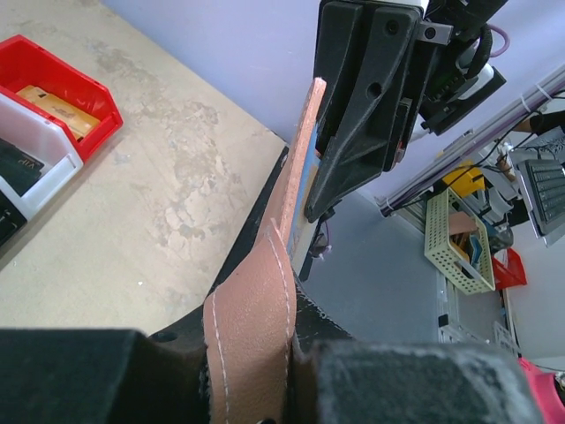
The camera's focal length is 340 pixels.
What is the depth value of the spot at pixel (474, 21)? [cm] Its depth is about 23.4 centimetres.
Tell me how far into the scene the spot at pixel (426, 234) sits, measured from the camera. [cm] The spot at pixel (426, 234) sits about 102.6 centimetres away.
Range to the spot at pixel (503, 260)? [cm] Approximately 314.5 centimetres.
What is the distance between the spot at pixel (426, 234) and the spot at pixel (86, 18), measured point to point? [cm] About 102.1 centimetres.
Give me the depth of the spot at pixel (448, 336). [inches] 33.2 inches.
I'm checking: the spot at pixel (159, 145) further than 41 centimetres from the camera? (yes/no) Yes
